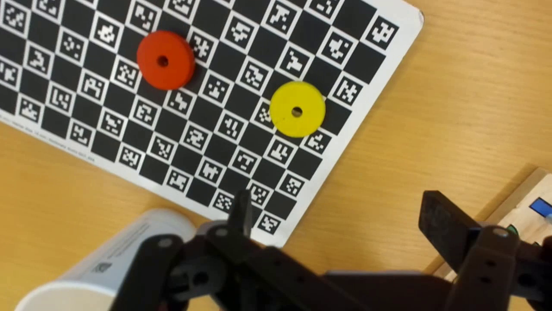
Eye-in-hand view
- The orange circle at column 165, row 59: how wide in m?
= 0.037
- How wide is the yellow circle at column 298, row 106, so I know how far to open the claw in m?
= 0.036
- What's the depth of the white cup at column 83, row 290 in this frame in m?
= 0.172
